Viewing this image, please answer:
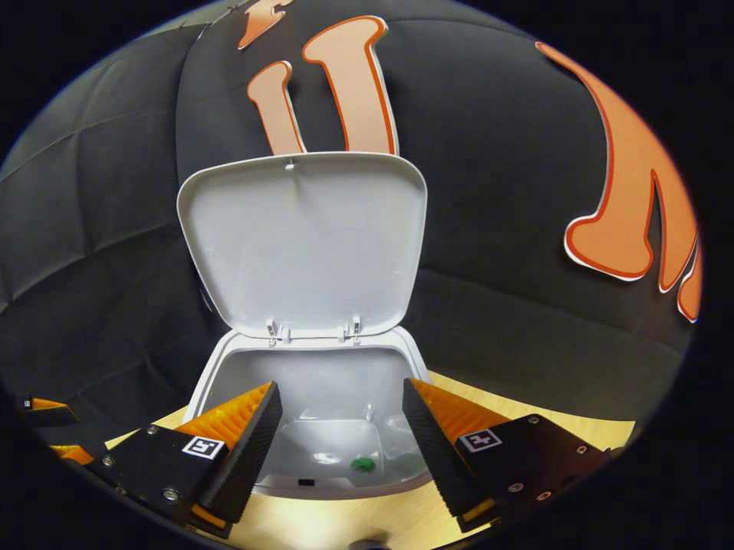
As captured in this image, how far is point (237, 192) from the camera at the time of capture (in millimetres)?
170

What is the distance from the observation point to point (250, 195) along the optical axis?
174 millimetres

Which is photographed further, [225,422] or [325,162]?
[325,162]

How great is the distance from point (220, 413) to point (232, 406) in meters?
0.010

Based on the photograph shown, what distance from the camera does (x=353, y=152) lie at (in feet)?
0.518

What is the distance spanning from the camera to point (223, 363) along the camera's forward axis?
217 millimetres

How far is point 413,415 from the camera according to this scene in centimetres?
12.7

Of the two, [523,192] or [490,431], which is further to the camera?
[523,192]

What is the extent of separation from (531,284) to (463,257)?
0.108 meters

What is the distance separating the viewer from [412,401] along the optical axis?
0.436 ft

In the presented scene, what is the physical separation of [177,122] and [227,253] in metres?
0.572

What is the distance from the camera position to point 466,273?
337 millimetres

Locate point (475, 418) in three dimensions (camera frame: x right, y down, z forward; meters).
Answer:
(0.057, 0.078, 0.094)

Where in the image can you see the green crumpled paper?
(364, 463)

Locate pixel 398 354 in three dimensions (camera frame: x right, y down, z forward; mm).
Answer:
(38, 101, 267)

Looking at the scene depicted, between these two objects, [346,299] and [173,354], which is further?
[173,354]

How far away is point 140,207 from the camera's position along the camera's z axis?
1.279 ft

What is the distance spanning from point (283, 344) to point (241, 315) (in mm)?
60
